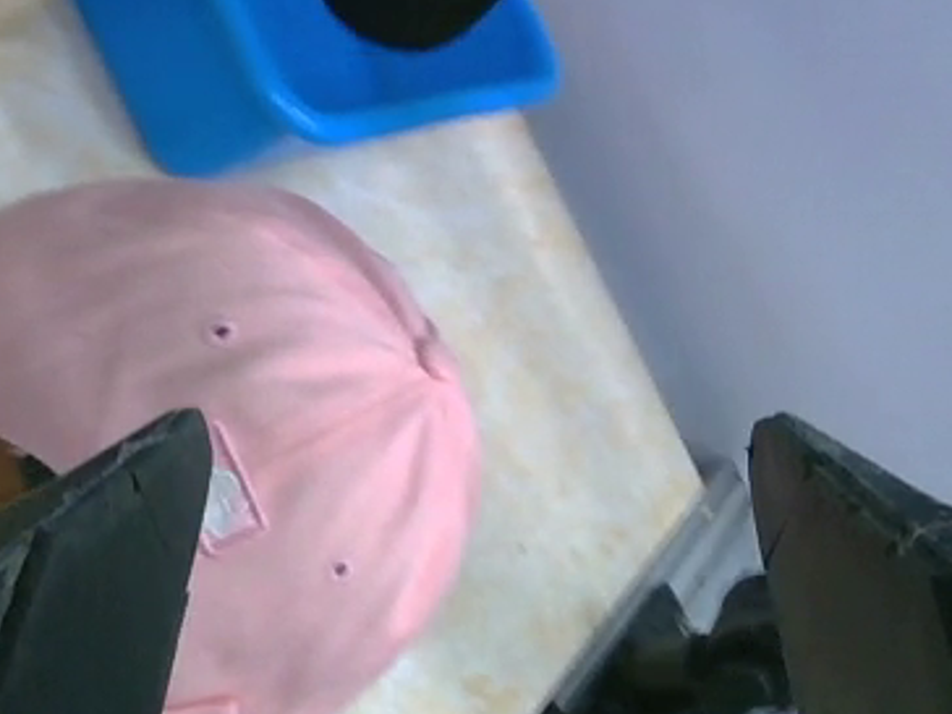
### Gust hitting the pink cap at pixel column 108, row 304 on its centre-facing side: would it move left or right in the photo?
Left.

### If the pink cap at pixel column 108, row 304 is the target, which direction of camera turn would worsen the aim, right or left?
Right.

